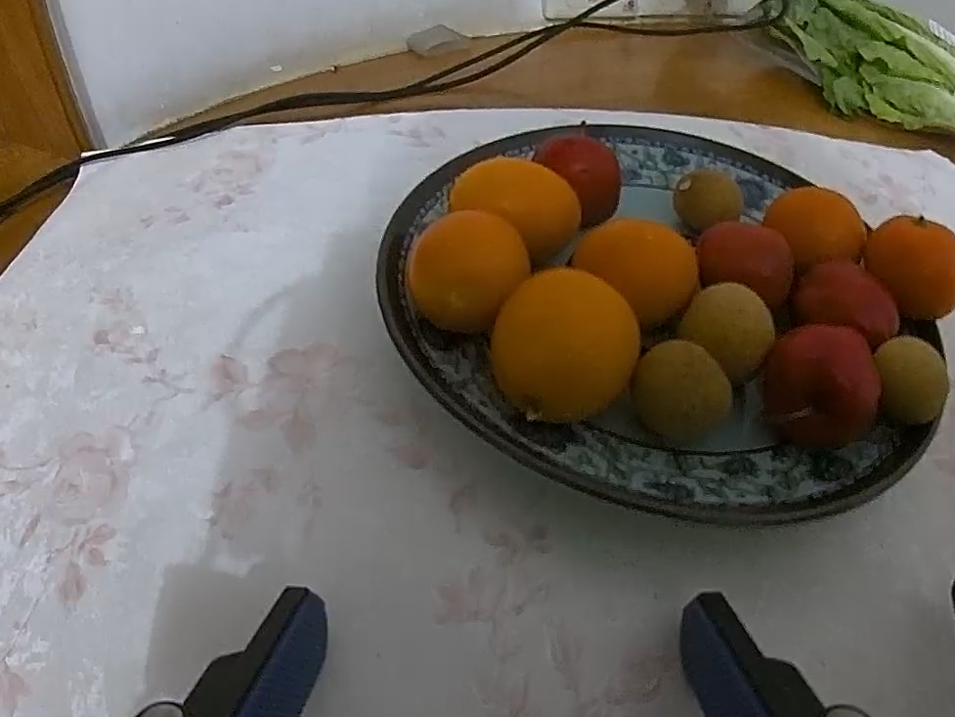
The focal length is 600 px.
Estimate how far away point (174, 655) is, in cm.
11.4
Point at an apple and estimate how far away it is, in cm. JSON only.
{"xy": [820, 376], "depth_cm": 12.1}
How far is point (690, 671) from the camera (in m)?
0.108
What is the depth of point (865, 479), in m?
0.121
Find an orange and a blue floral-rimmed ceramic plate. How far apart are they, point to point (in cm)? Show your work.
Orange: pixel (565, 336), depth ≈ 12.5 cm
Blue floral-rimmed ceramic plate: pixel (745, 476), depth ≈ 13.2 cm
Difference in the image plane ≈ 5.3 cm
Depth difference = 13.2 − 12.5 = 0.7 cm
Total distance = √(difference in the image plane² + depth difference²) = √(5.3² + 0.7²) = 5.3 cm
